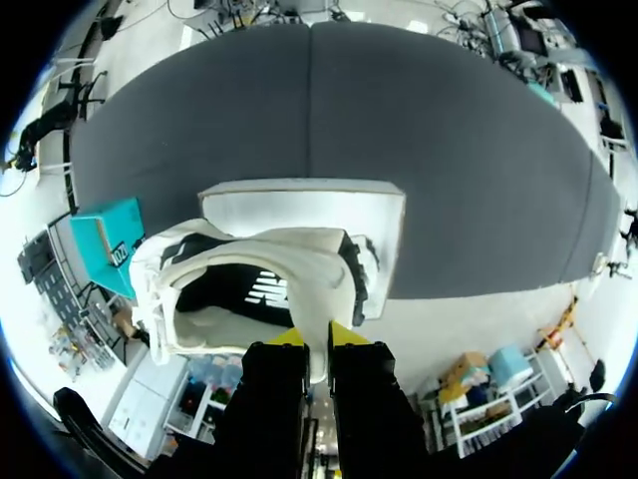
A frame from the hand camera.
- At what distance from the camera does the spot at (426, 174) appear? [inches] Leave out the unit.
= 15.4
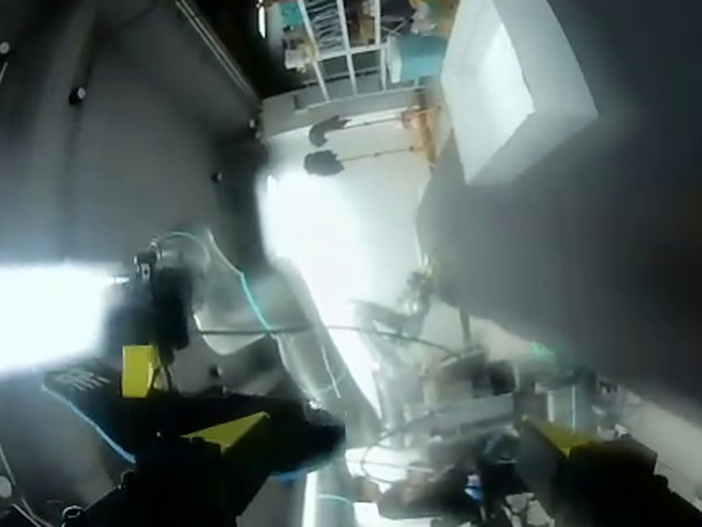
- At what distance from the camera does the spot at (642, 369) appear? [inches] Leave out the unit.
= 12.3
